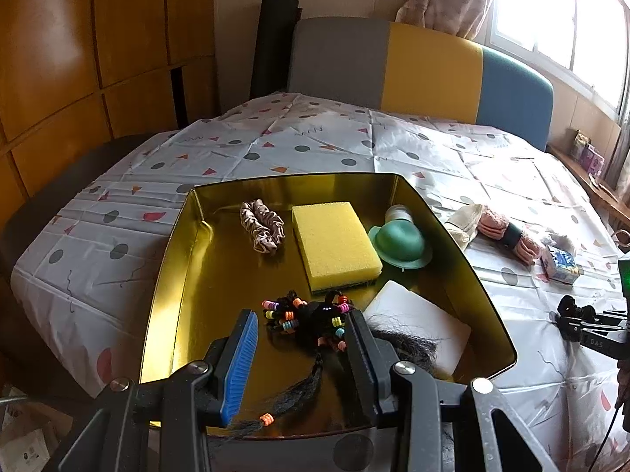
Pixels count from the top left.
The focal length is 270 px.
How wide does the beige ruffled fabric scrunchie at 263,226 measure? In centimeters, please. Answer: Best guess: 4.0 cm.
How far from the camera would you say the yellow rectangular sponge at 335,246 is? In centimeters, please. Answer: It's roughly 25.9 cm from the lens.
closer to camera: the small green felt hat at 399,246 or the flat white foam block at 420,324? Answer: The flat white foam block is closer.
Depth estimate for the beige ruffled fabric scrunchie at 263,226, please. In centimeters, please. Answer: 31.0 cm, roughly.
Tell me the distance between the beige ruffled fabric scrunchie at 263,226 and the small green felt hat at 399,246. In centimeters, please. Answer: Around 15.4 cm, point to point.
